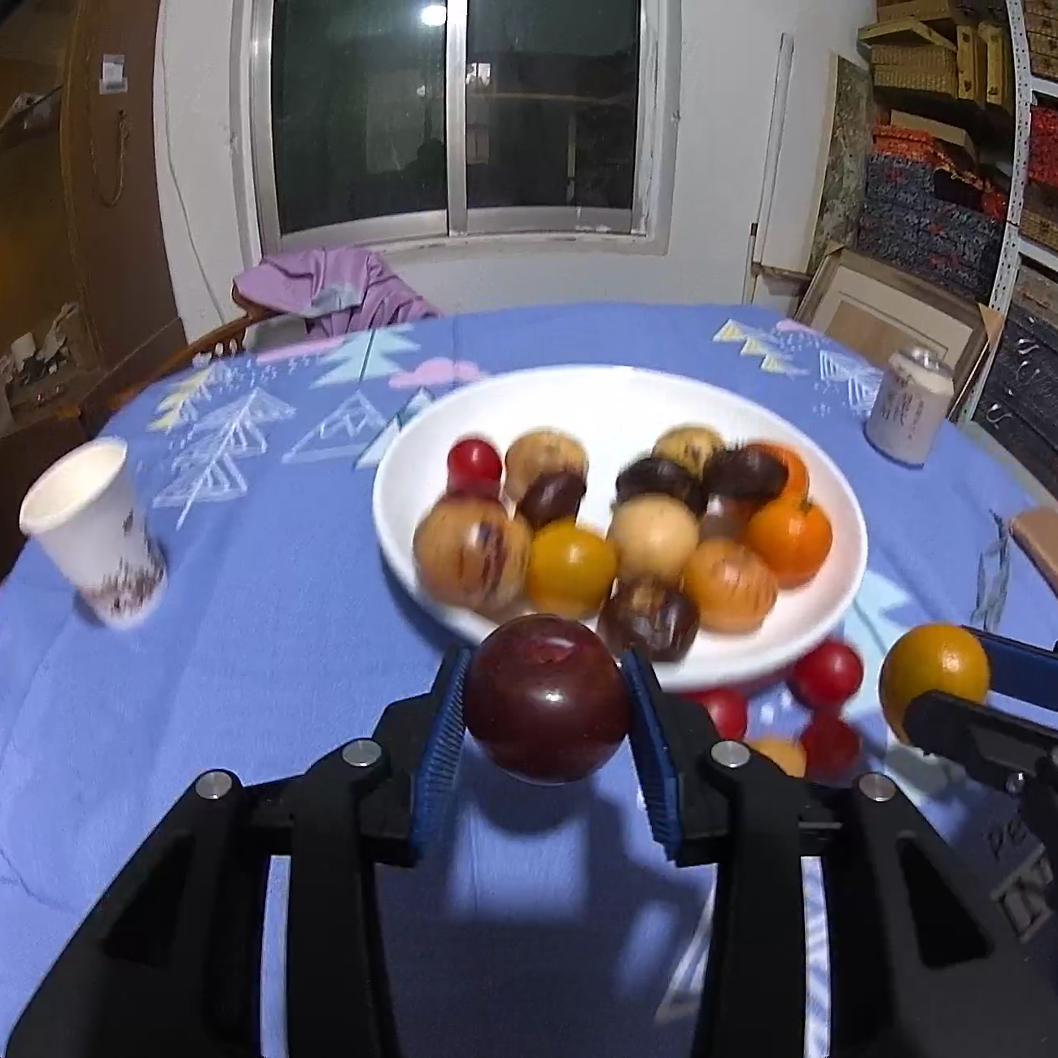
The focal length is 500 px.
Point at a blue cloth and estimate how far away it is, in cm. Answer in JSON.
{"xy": [243, 652], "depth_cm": 19.8}
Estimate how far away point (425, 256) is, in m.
1.141
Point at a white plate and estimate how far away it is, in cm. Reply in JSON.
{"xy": [850, 522], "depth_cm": 22.6}
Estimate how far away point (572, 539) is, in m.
0.193
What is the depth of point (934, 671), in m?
0.101
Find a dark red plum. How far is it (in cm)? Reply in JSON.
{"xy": [548, 698], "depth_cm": 9.6}
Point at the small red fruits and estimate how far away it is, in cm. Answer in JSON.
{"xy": [825, 672], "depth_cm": 17.2}
